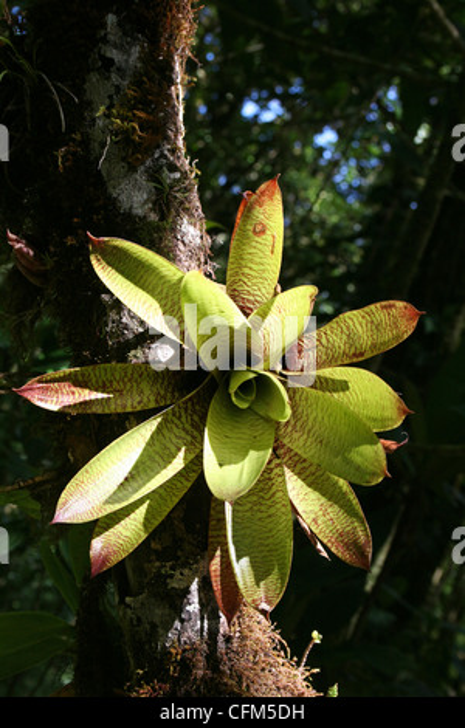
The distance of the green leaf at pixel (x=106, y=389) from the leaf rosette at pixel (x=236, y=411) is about 15 centimetres.
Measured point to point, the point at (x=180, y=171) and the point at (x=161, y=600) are 53 centimetres apart.
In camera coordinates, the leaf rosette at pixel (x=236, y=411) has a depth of 106 centimetres.
